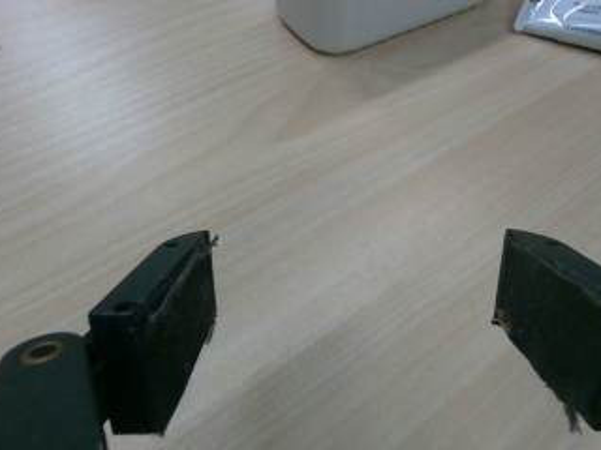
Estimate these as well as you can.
**Question:** Work out how far the point at <357, 150> is from the camera's viewpoint. Answer in millimeters.
**Answer:** 194

**Question:** Work out how far the box seen at <369, 19> is from the camera's viewpoint. Answer in millimeters.
**Answer:** 218

**Question:** Work out how far the point at <74, 248> is from the camera's viewpoint. Answer in millimeters.
**Answer:** 164

**Question:** Work out how far the point at <310, 104> is from the camera's viewpoint. Answer in millimeters.
**Answer:** 212

**Question:** Work out how far the point at <541, 342> is from the camera's viewpoint. Answer in millimeters.
**Answer:** 81

**Question:** Work out how far the point at <515, 424> is from the camera's viewpoint. Answer in millimeters.
**Answer:** 128

